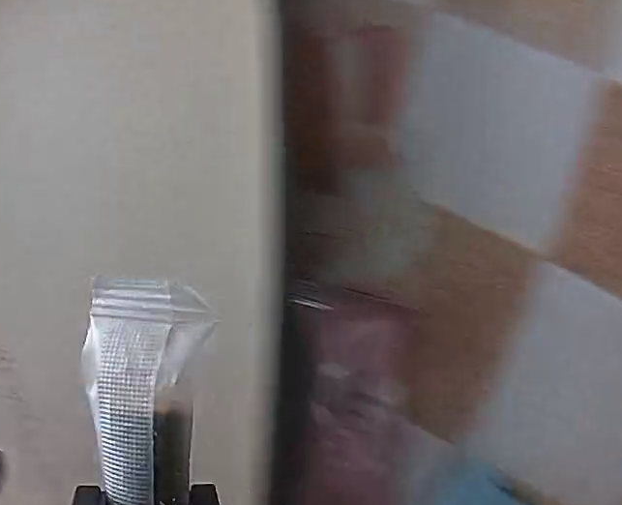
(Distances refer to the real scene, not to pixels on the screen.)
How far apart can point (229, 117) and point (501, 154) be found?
0.09 metres

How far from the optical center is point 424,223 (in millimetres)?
185

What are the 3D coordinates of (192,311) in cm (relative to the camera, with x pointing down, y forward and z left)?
(1.1, 10.9, 2.2)

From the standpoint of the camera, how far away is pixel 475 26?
0.18 m

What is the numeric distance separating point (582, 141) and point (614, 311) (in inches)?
2.04

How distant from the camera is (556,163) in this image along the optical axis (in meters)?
0.18

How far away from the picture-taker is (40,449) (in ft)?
0.67

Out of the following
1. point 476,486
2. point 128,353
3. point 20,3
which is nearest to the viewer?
point 128,353

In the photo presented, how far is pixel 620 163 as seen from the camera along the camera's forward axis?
0.17 m

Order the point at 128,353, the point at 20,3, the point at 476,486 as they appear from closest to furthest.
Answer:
1. the point at 128,353
2. the point at 476,486
3. the point at 20,3

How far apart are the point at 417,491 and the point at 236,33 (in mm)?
165

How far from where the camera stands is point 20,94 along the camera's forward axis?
8.66 inches

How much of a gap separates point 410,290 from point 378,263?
0.51 inches

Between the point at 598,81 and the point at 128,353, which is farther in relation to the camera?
the point at 598,81

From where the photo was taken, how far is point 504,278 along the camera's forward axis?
0.584ft

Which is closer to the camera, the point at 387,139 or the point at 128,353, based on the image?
the point at 128,353

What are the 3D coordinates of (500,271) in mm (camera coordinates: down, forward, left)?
(4, 178, -59)

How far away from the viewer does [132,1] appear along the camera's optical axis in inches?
8.42

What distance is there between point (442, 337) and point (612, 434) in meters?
0.06

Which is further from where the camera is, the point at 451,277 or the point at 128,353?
the point at 451,277

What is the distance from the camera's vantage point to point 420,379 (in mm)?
181

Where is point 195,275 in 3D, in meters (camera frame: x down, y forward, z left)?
(0.008, 0.196, 0.038)
